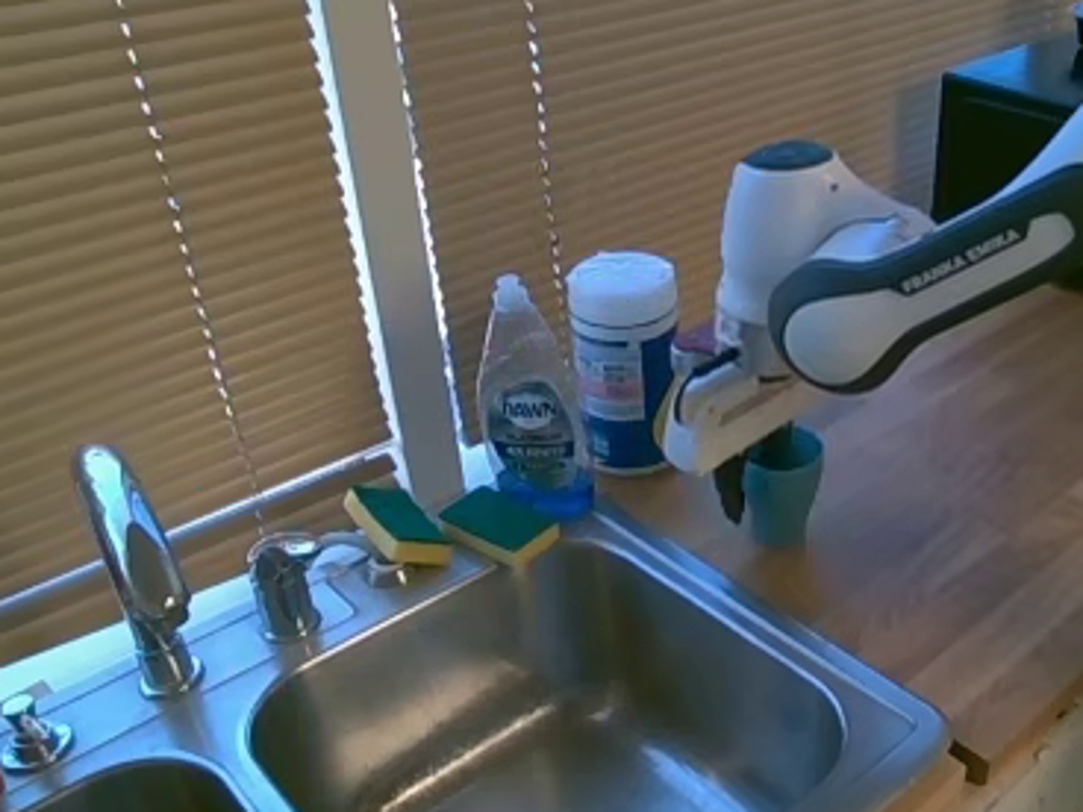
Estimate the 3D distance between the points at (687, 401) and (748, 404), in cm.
6.9
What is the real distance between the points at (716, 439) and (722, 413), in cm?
2.3
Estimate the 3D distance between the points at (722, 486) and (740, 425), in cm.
8.9
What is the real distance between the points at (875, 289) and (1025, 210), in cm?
10.9
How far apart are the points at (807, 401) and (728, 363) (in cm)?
12.4
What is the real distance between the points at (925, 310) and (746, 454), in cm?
28.7
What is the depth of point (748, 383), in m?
0.955
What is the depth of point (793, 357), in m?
0.818
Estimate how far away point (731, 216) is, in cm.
89.6
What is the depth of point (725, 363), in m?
0.939
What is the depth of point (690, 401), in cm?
92.9
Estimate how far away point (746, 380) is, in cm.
95.1
